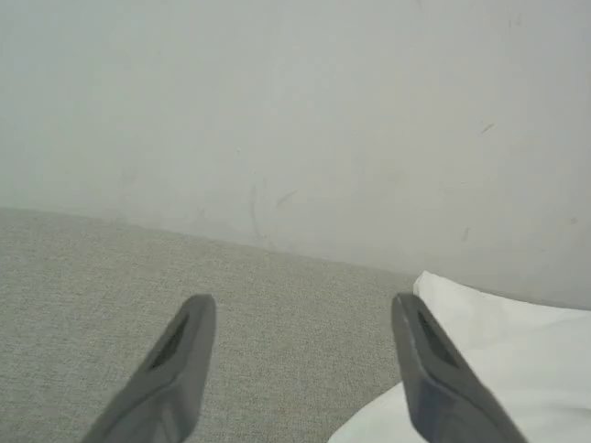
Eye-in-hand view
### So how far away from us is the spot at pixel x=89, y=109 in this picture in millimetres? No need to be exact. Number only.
491

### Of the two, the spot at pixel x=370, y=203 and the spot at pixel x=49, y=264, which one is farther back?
spot at pixel x=370, y=203

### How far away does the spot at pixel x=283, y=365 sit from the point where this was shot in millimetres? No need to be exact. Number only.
259

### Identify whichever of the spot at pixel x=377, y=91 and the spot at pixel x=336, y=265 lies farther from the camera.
spot at pixel x=377, y=91

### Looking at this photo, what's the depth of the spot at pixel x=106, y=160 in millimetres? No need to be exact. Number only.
517

